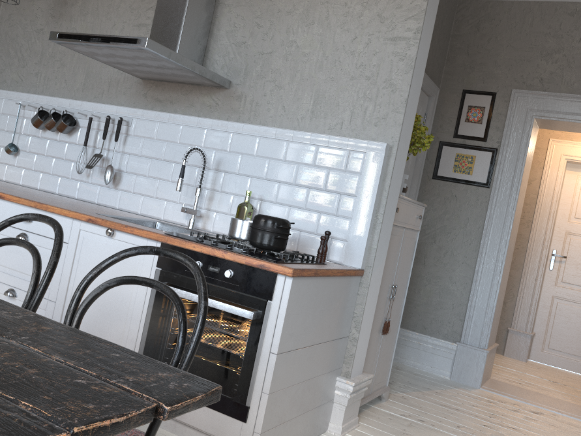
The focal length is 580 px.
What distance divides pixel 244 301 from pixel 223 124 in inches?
54.0

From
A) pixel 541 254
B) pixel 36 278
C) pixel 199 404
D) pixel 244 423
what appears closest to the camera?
pixel 199 404

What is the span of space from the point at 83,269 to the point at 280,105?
1.37m

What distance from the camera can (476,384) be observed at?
177 inches

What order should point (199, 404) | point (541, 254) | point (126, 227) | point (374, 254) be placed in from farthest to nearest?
1. point (541, 254)
2. point (374, 254)
3. point (126, 227)
4. point (199, 404)

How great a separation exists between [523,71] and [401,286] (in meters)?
2.23

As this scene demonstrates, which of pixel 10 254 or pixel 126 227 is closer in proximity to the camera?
pixel 126 227

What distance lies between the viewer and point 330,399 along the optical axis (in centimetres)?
293

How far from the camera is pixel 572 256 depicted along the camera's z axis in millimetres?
6039

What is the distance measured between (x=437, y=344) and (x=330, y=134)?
2.35 meters

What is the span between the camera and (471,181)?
4.68 m

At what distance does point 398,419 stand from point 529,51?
10.1 ft

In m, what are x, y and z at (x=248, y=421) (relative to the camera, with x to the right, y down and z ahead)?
(-0.17, 0.83, 2.38)

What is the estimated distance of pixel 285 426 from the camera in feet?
8.33

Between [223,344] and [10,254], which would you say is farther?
[10,254]

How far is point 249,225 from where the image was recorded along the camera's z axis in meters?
2.83

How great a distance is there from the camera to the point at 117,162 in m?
3.83

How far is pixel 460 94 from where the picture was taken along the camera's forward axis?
189 inches

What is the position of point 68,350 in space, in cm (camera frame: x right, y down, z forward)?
(-43, 26, 115)

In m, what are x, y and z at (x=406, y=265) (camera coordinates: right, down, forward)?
(0.73, 0.30, 3.61)

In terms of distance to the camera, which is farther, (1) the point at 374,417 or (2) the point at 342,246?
(1) the point at 374,417

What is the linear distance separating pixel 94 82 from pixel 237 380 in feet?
8.40

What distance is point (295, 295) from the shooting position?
7.83ft
